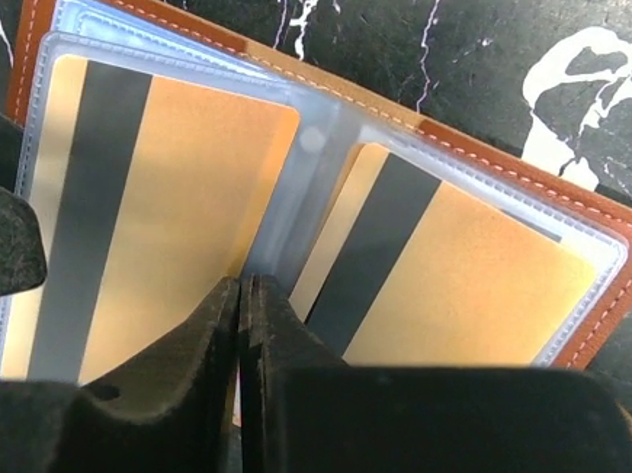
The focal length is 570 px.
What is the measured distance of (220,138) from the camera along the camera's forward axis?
5.19 inches

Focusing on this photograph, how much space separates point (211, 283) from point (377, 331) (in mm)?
44

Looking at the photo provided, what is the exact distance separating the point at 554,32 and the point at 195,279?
100 millimetres

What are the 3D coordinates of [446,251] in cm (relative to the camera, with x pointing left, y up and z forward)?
(-2.8, -0.3, 12.7)

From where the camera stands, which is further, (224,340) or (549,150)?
(549,150)

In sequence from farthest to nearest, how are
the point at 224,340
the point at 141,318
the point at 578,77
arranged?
the point at 141,318 > the point at 578,77 > the point at 224,340

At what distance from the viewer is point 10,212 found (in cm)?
8.1

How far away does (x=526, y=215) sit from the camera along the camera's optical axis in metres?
0.12

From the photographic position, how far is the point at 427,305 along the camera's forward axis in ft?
0.43

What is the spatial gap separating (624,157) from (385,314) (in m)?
0.06

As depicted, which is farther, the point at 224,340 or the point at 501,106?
the point at 501,106

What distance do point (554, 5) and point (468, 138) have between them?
0.102ft

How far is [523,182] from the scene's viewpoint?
0.409ft

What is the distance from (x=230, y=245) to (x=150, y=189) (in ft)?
0.08

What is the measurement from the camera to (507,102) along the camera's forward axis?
126 millimetres

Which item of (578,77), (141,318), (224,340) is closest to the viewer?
(224,340)

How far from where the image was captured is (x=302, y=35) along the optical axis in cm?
13.0

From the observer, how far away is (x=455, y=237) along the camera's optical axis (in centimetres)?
12.5

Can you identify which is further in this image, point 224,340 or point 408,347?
point 408,347

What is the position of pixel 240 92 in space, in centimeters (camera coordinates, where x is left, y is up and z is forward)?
(1.7, 3.3, 12.7)

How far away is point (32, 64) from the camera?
14.1cm

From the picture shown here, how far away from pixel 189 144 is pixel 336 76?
0.04 m

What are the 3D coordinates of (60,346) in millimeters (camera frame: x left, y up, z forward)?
(73, -32, 159)
